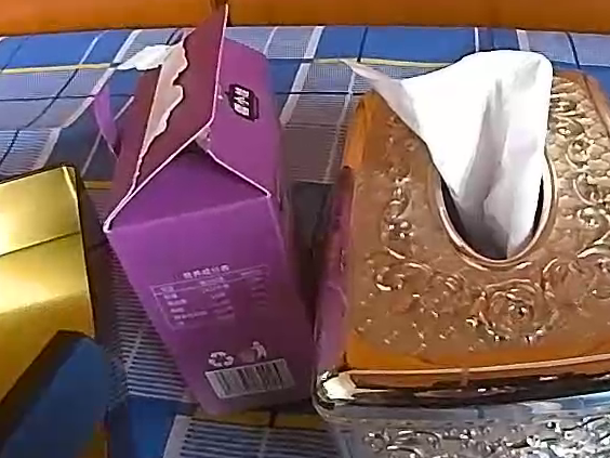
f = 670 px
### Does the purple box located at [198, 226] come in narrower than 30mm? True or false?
False.

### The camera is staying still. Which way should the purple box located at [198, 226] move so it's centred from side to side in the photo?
Right.

